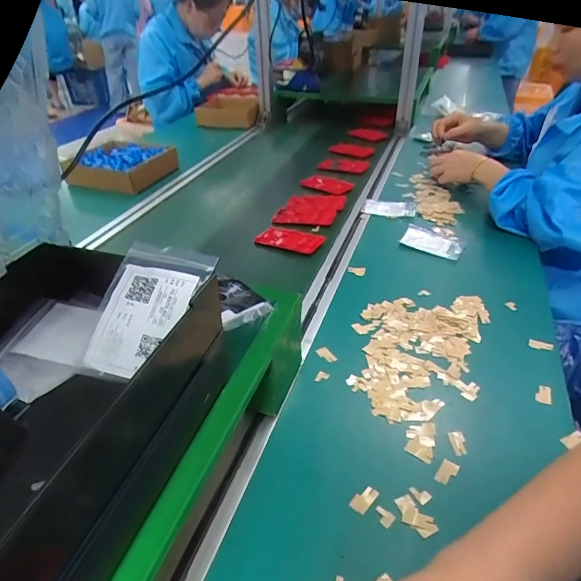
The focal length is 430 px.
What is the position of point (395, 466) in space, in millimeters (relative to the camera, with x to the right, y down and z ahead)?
(103, 172, 423)

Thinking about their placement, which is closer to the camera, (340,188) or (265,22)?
(340,188)

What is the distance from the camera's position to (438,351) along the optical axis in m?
0.546

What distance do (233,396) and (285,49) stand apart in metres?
2.379

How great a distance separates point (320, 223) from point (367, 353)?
0.354m

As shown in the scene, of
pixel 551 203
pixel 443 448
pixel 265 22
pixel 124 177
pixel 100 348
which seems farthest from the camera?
pixel 265 22

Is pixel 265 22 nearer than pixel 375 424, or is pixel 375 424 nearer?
pixel 375 424

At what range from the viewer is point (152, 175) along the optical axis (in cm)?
100.7

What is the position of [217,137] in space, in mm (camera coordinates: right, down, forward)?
(-241, -506, 1431)

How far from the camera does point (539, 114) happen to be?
3.224 ft

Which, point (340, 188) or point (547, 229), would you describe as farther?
point (340, 188)

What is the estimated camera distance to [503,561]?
249 mm

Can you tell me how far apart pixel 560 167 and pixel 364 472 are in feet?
2.145

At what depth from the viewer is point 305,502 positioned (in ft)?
1.361

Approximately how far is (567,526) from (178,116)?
5.888 feet

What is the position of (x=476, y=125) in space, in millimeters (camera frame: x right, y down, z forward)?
(436, -385, 1010)

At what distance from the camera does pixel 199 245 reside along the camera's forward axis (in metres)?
1.138

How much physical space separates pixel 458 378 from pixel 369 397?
111mm

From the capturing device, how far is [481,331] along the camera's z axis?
582mm

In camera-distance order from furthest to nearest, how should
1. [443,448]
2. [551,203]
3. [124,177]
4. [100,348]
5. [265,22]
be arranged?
[265,22]
[124,177]
[551,203]
[443,448]
[100,348]

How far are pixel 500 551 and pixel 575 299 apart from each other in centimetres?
80.8

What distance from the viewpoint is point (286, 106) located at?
4.879ft

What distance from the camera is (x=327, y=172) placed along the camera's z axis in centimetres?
104.8
